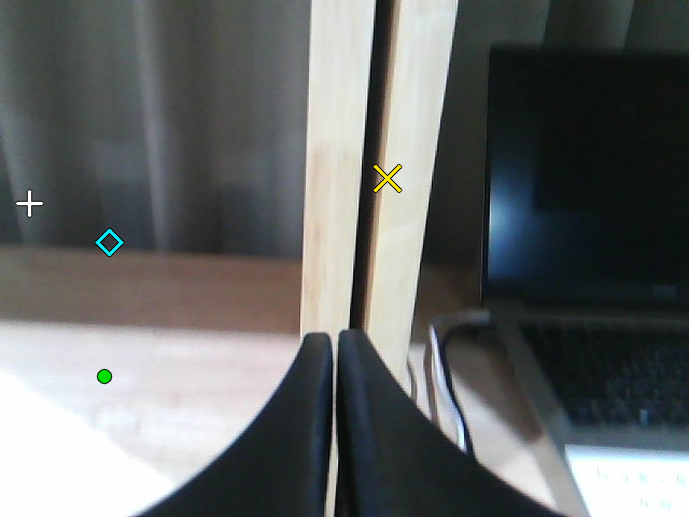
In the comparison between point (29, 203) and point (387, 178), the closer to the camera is point (387, 178).
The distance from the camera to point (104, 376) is 34.0 cm.
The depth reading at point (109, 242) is 57.9 cm.
